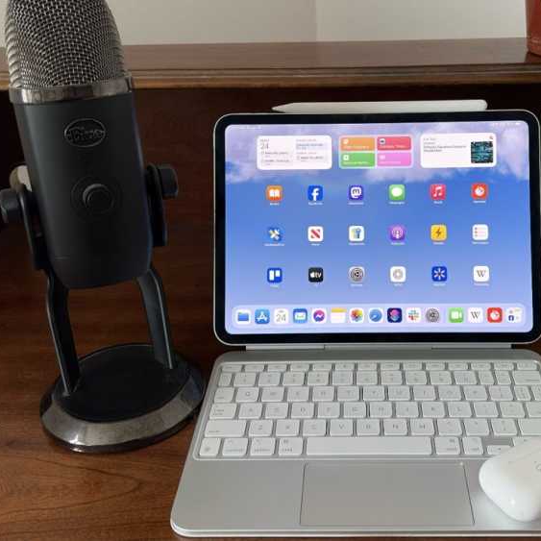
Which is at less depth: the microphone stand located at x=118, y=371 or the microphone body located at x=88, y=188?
the microphone body
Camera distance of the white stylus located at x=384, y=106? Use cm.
around 80.5 cm
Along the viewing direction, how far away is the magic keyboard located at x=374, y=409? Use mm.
around 726 mm
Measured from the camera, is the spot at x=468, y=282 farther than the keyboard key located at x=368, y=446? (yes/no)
yes
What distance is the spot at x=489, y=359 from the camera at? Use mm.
around 782 mm
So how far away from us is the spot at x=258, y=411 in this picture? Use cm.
around 72.6 cm
